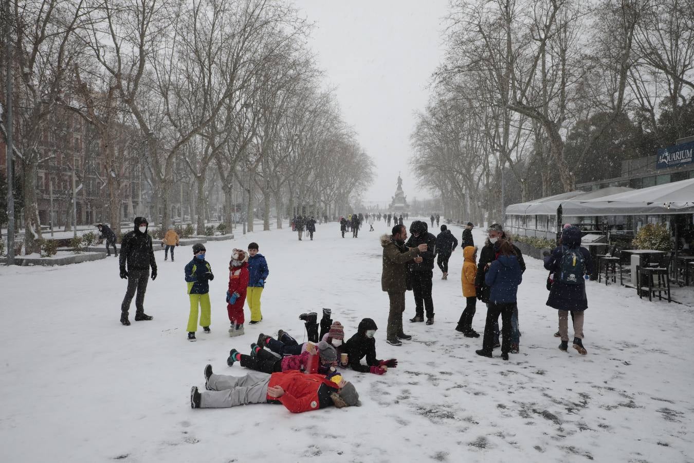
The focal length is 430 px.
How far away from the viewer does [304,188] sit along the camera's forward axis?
49.5 m

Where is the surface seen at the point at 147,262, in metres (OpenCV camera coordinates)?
(-3.38, 0.53, 7.23)

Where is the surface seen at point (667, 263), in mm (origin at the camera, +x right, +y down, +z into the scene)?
(6983, 700, 9266)

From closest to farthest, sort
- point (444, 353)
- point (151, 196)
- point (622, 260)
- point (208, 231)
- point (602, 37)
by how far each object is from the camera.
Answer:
point (444, 353)
point (622, 260)
point (602, 37)
point (208, 231)
point (151, 196)

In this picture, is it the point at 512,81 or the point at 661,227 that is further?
the point at 512,81

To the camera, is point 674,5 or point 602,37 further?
point 602,37

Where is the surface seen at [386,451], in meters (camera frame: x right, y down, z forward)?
(0.30, 1.70, 3.29)

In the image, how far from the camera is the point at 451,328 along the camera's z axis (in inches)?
271

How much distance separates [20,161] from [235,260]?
15472 mm

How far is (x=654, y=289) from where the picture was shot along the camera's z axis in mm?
8680

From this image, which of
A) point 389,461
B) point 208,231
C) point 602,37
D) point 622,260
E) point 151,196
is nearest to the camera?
point 389,461

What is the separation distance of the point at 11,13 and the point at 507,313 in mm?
17060

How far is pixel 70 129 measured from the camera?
35.5 m

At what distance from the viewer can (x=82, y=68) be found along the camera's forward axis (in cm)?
1969

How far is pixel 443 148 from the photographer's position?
48781 mm

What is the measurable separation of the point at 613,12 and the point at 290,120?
2582cm

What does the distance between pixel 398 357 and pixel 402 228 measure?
1.75m

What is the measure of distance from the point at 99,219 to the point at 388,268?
58985 mm

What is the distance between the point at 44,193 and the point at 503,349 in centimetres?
5577

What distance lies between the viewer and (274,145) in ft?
130

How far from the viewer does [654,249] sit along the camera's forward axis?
1122 centimetres

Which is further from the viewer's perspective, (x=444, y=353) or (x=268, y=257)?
(x=268, y=257)

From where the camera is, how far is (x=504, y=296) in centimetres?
527
